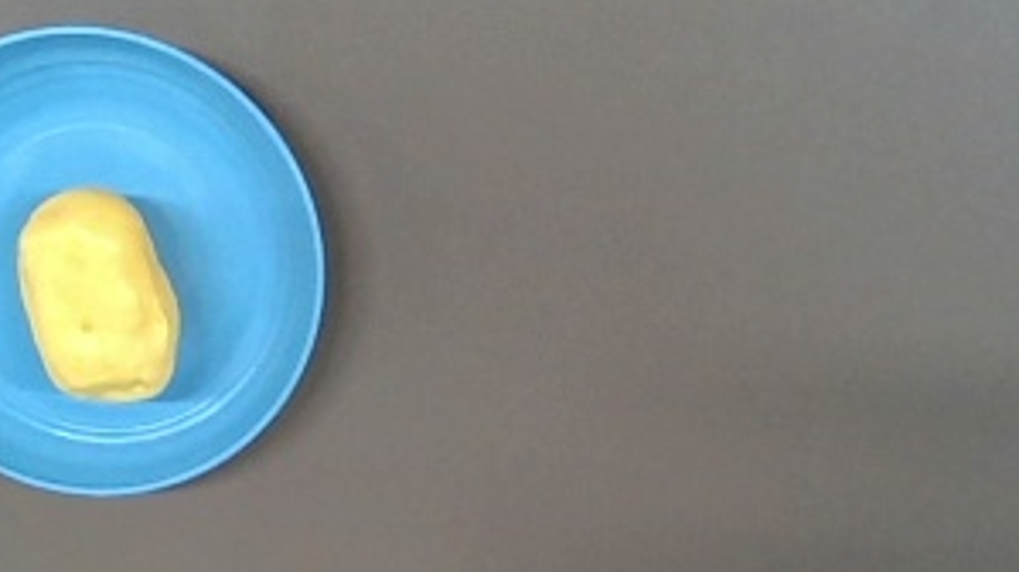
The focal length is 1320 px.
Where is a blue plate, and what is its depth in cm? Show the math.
Position in the image: (56, 107)
Edges: (88, 28), (88, 491)
Size in pixels = 491 - 28 = 463 px
Actual size: about 19.8 cm
Distance = focal length * actual size / size in pixels = 1320 * 19.8 / 463 = 56.4 cm
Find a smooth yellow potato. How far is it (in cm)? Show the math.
Position in the image: (103, 308)
Edges: (68, 190), (128, 400)
Size in pixels = sqrt((128 - 68)^2 + (400 - 190)^2) = 218 px
Actual size: about 8.8 cm
Distance = focal length * actual size / size in pixels = 1320 * 8.8 / 218 = 53.3 cm
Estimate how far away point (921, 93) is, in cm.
54.3
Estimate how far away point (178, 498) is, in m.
0.60
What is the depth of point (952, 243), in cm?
55.7
